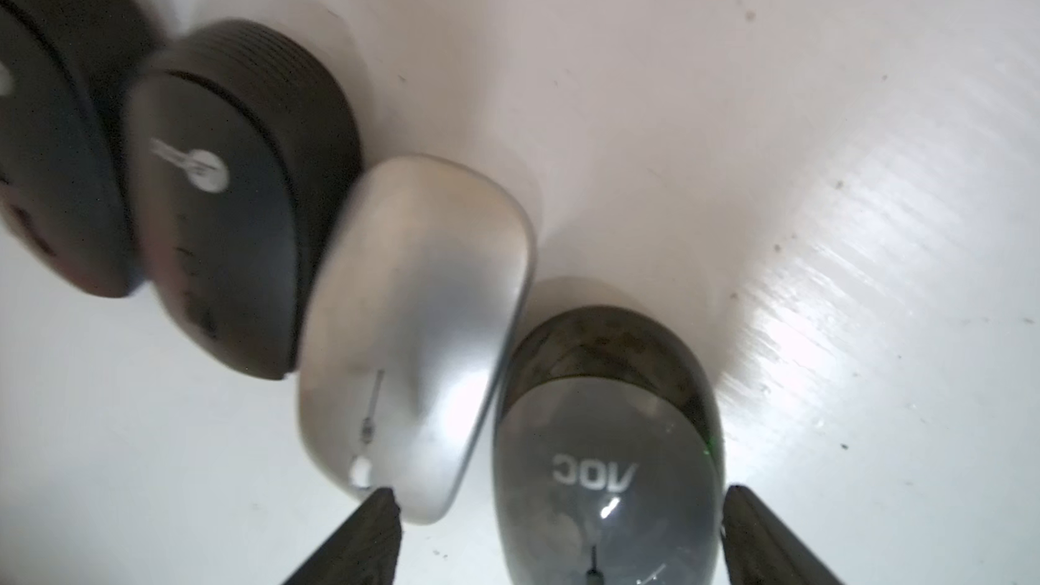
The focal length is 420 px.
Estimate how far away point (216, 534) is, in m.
0.176
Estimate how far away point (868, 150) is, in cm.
9.6
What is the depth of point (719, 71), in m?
0.099
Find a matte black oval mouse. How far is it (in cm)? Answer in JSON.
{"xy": [242, 128], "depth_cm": 9.8}
